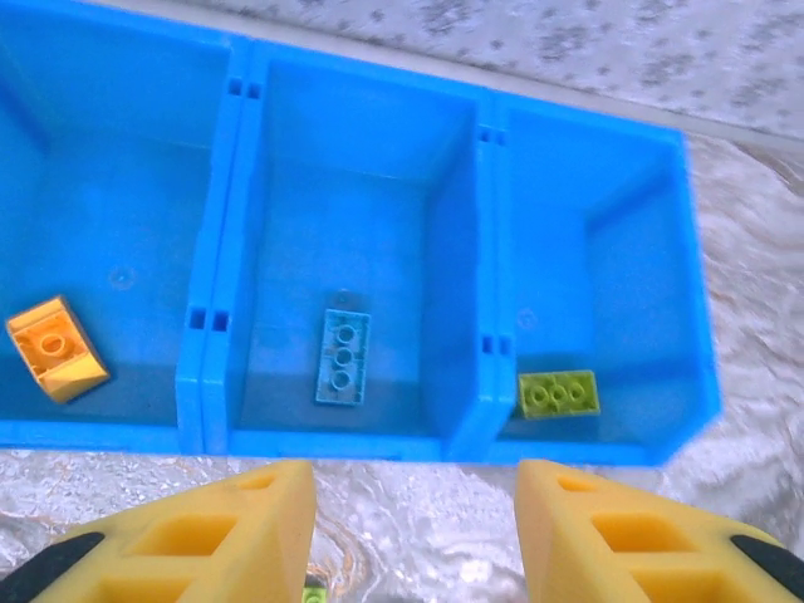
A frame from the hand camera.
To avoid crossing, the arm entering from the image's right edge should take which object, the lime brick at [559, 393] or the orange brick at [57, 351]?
the lime brick
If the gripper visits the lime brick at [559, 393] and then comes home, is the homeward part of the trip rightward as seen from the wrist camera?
no
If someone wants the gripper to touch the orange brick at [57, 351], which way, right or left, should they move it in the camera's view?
left
